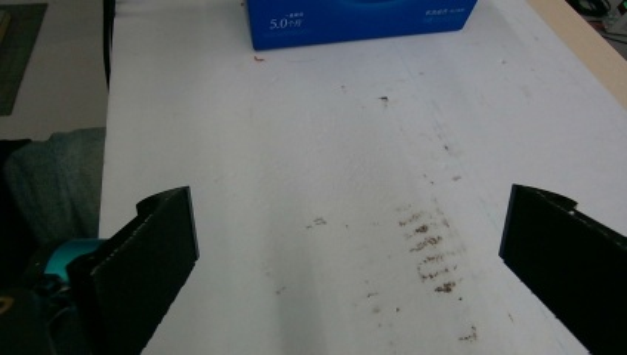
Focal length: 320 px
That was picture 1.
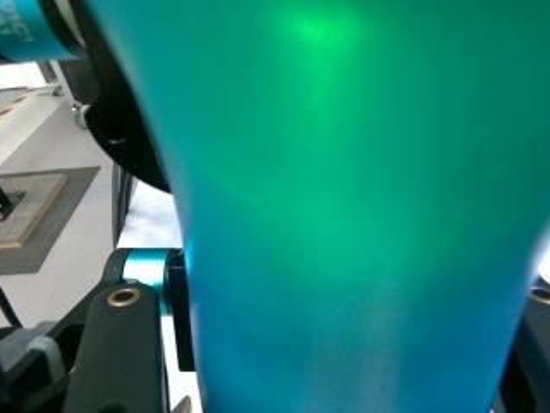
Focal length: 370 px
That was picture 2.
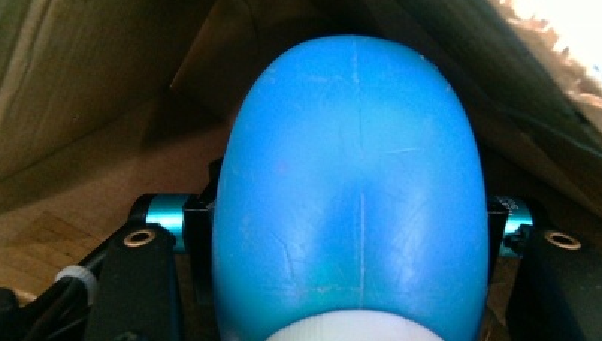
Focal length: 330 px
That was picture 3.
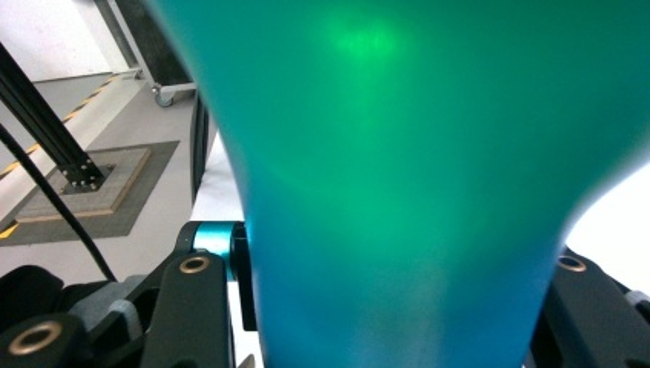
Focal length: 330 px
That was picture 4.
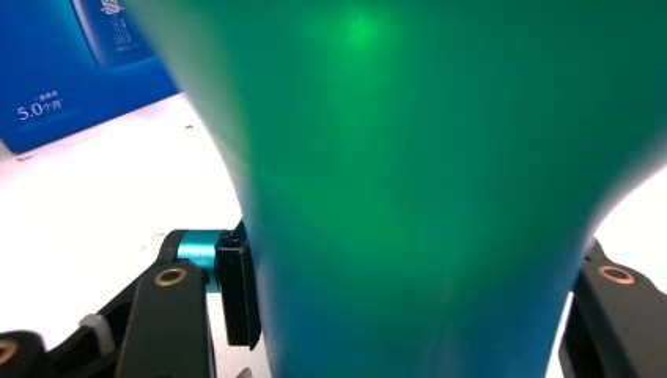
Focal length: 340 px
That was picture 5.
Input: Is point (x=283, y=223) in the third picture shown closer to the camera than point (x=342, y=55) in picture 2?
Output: no
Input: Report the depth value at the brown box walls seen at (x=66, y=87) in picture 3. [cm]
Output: 8.9 centimeters
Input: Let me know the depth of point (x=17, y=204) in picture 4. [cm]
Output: 153.1 centimeters
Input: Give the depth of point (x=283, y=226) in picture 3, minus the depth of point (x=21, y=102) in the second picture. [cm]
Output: -234.0 centimeters
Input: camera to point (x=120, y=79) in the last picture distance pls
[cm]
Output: 33.4 centimeters
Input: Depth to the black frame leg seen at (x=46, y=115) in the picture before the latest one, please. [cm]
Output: 129.0 centimeters
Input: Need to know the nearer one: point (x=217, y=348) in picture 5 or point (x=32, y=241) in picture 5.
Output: point (x=217, y=348) in picture 5
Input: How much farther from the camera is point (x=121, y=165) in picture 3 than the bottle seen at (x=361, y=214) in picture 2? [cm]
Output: 8.1 centimeters
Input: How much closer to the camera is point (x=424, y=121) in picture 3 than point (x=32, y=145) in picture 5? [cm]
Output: 23.4 centimeters
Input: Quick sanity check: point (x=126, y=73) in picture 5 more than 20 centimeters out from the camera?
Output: yes
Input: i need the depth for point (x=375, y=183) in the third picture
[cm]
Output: 6.1 centimeters
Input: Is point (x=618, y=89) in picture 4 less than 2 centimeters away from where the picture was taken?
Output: no
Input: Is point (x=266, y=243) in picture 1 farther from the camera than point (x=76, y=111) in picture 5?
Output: no
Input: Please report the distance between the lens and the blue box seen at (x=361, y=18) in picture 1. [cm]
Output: 33.0 centimeters
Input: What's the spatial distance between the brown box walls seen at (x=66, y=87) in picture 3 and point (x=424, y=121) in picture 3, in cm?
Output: 9.4 centimeters
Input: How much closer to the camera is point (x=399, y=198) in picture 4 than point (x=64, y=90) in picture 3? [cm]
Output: 4.4 centimeters
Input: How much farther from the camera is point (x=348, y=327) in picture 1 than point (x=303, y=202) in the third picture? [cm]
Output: 15.6 centimeters
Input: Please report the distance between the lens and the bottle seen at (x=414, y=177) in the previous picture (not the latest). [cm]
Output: 4.4 centimeters
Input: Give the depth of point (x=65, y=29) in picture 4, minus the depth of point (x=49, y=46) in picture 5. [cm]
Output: 201.4 centimeters
